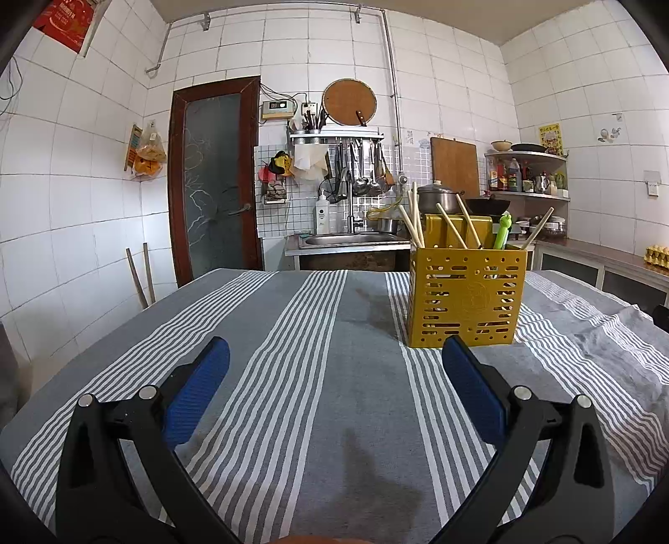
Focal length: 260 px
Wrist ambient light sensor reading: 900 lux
In the actual world, the grey striped tablecloth at (317, 359) is how far from the point at (502, 229)?
About 0.31 m apart.
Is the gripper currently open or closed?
The gripper is open.
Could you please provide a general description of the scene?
The photo shows a kitchen with white tiled walls, where a table covered with a striped cloth fills the foreground. A perforated container holding several stick-like handles stands on the table. Behind it are a sink, hanging utensils, shelves with various items and a door with a dark frame.
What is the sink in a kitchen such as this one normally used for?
It is normally used for washing dishes, food and hands.
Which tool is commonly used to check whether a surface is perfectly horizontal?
A spirit level.
Estimate how far from the lens the yellow perforated utensil holder at (465, 297) is.
It's roughly 0.28 m from the lens.
Depth reading at the point at (502, 229)?
Depth: 0.31 m.
Between the grey striped tablecloth at (317, 359) and point (173, 273), which is at greater depth?
Point (173, 273), by depth.
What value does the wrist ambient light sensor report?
The wrist ambient light sensor reports 900 lux.
